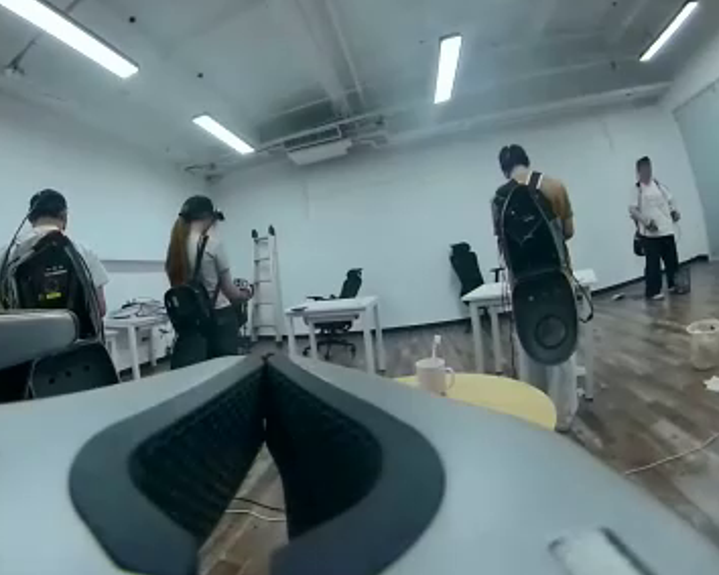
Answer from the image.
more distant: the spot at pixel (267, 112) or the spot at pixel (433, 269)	spot at pixel (433, 269)
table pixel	(523, 399)
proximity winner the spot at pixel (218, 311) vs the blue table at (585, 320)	Not in frame
